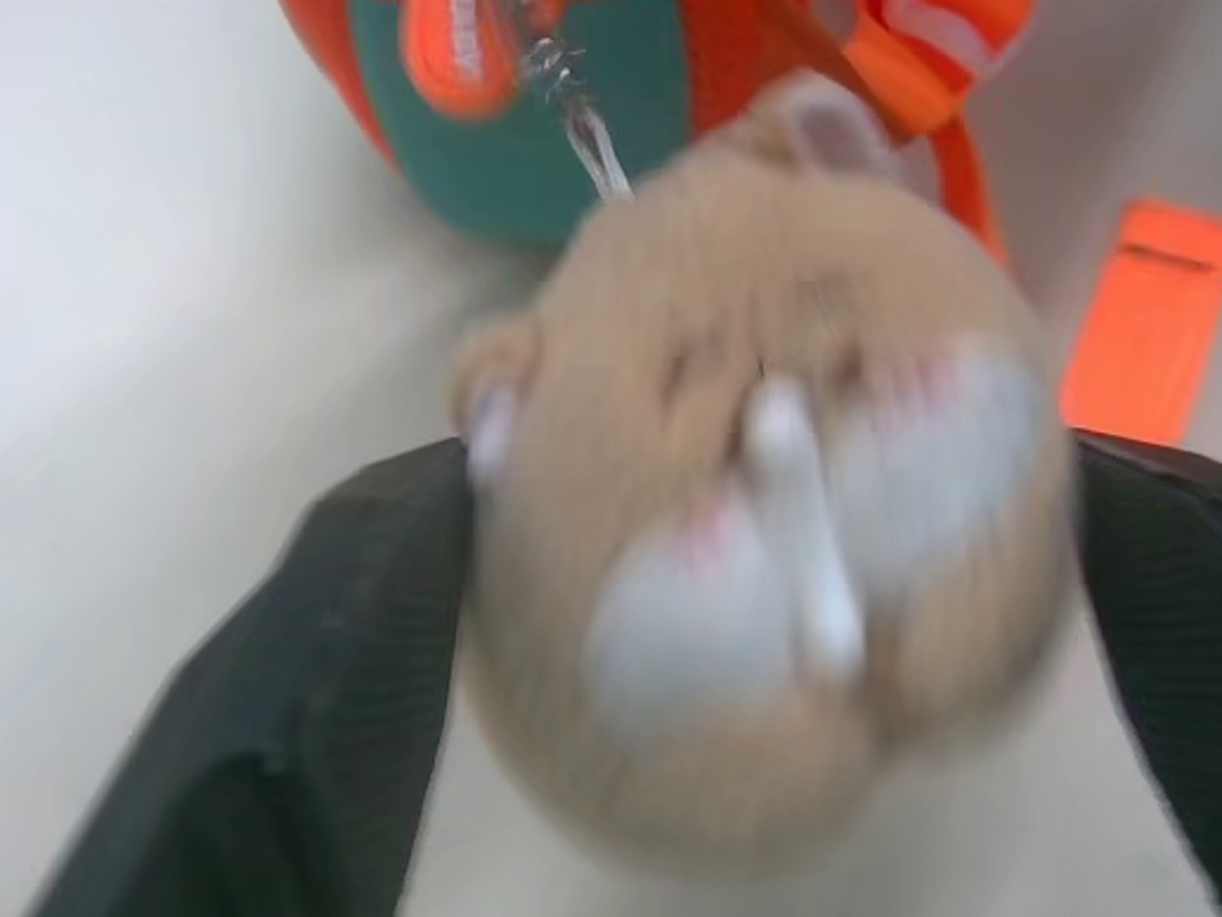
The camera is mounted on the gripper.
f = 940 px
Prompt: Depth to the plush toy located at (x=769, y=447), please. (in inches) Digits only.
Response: 3.2

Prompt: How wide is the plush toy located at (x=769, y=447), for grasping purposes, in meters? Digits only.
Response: 0.067

